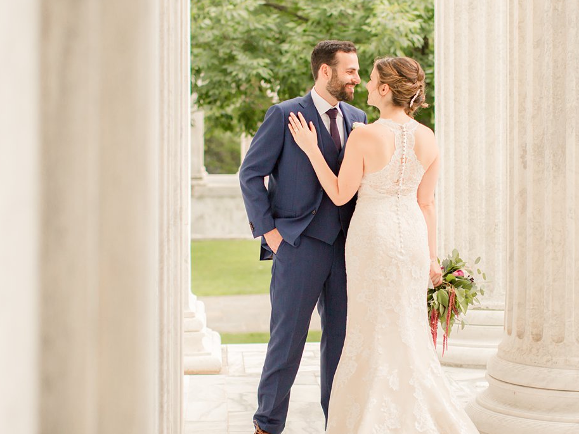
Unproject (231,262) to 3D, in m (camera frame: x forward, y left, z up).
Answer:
(32.42, 2.04, -1.63)

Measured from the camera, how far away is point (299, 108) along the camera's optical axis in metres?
7.58

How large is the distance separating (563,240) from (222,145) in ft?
128

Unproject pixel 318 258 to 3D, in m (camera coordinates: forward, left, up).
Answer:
(7.46, -0.24, -0.34)

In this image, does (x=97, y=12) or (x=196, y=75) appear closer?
(x=97, y=12)

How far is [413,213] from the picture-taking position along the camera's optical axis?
708 cm

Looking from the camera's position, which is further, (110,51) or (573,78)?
(573,78)

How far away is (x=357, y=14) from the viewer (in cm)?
2102

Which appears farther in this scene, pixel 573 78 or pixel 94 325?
pixel 573 78

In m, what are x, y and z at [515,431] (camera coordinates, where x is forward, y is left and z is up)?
(7.72, -1.97, -1.87)

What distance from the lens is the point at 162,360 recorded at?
18.3 feet

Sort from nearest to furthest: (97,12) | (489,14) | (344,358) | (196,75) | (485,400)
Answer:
(97,12) < (344,358) < (485,400) < (489,14) < (196,75)

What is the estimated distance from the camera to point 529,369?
7.91 m

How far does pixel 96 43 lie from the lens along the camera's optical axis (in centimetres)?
293

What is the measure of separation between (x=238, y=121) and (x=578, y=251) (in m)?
17.2

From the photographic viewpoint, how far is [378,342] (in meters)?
6.79

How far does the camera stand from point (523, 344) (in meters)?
8.08

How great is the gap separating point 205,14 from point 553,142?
15.3m

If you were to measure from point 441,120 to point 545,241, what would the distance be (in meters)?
5.17

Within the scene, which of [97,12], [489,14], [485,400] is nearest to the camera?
[97,12]

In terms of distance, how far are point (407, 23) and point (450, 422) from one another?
14065 mm

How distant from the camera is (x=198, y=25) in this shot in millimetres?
21908

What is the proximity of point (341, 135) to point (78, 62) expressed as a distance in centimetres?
488
